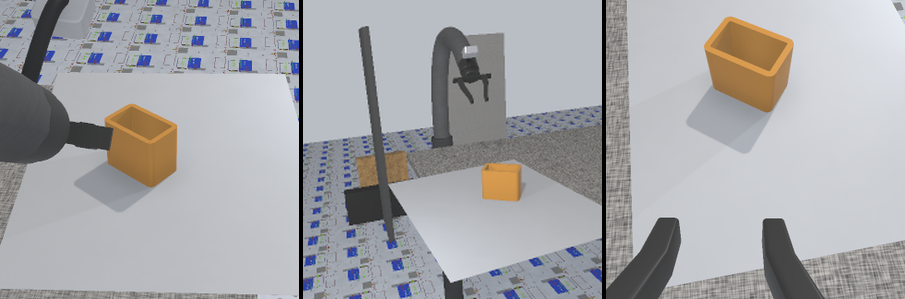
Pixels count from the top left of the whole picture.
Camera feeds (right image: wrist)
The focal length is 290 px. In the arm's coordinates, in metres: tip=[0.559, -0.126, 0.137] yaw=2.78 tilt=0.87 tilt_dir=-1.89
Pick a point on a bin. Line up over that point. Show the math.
Bin: pixel (752, 50)
Spot straight below the gripper: (742, 259)
Offset right in the image ≈ 0.014 m
Offset up in the image ≈ 0.268 m
Image right, in the arm's axes = (cos(yaw), sin(yaw)) = (cos(2.78), sin(2.78)) = (-0.935, 0.354)
Image up, in the arm's axes = (-sin(yaw), cos(yaw)) = (-0.354, -0.935)
Move = offset right × image right + offset up × image up = 0.014 × (-0.935, 0.354) + 0.268 × (-0.354, -0.935) = (-0.108, -0.246) m
New position = tip + move = (0.559, -0.126) + (-0.108, -0.246) = (0.451, -0.372) m
Distance to move = √((-0.108)² + (-0.246)²) = 0.269 m
Lined up already (within 0.02 m)? 0.269 ≥ 0.02, so no
